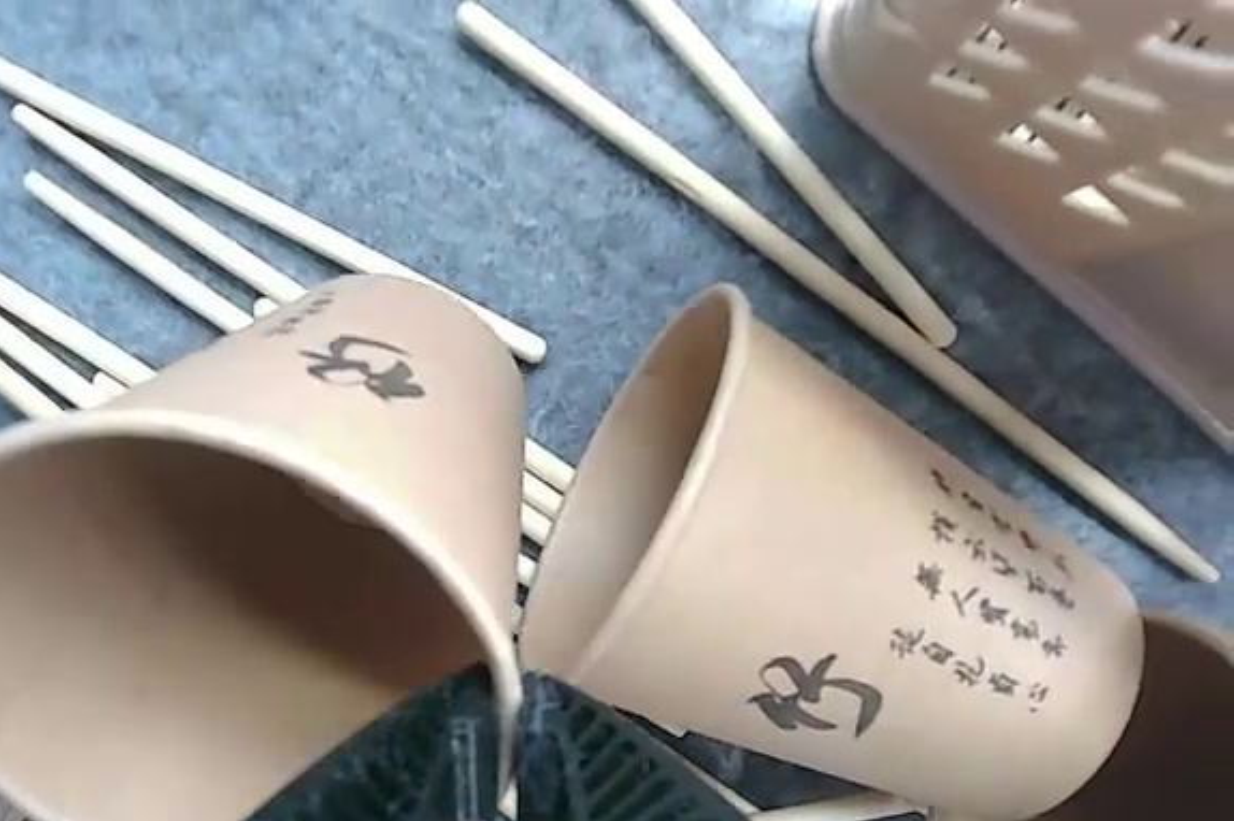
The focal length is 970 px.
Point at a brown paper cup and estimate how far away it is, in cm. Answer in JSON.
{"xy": [777, 577], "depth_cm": 13.4}
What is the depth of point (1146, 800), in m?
0.153
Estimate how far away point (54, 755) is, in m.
0.130
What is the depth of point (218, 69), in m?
0.197
